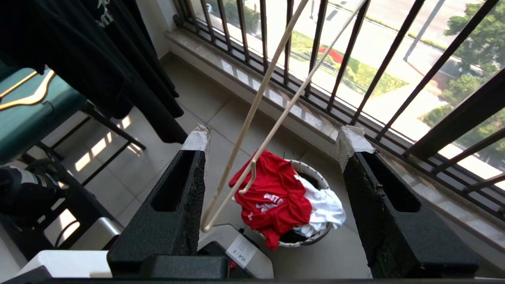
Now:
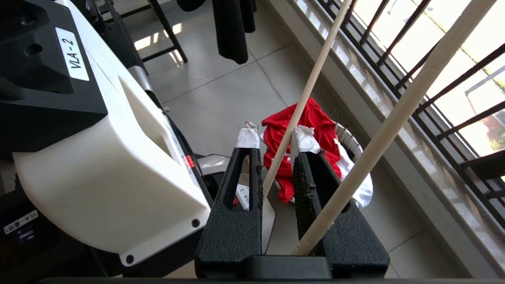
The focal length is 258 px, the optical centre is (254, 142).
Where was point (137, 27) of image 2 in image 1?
[88, 135]
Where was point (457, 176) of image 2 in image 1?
[406, 164]
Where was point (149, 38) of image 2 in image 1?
[103, 139]
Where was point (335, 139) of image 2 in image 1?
[295, 175]
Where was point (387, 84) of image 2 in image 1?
[320, 109]
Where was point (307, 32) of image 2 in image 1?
[239, 87]
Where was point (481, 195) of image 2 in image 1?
[428, 173]
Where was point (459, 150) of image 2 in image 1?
[398, 142]
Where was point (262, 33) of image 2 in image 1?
[203, 98]
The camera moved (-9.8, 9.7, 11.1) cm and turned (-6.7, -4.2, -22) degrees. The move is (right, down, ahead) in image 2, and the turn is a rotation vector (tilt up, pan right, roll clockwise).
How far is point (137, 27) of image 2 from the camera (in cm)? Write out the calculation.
Match in image 1: (88, 135)
Lens distortion: small
Without the rotation = (88, 135) rotated by (6.7, 4.2, 22) degrees = (130, 49)
Shift in y = 49 − 27 = 22 px
Pixels from centre = 49 − 142 = -93 px
Depth = (focal length × move down − pixels from centre × move ahead) / shift = (258 × 9.7 − (-93) × 11.1) / 22 = (2502.6 − (-1032.3)) / 22 = 3534.9 / 22 = 160.7 cm
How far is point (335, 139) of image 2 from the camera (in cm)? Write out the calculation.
Match in image 1: (295, 175)
Lens distortion: small
Without the rotation = (295, 175) rotated by (6.7, 4.2, 22) degrees = (304, 162)
Shift in x = 304 − 335 = -31 px
Pixels from centre = 304 − 254 = 50 px
Depth = (focal length × move right − pixels from centre × move ahead) / shift = (258 × (-9.8) − 50 × 11.1) / (-31) = (-2528.4 − 555) / (-31) = -3083.4 / (-31) = 99.5 cm
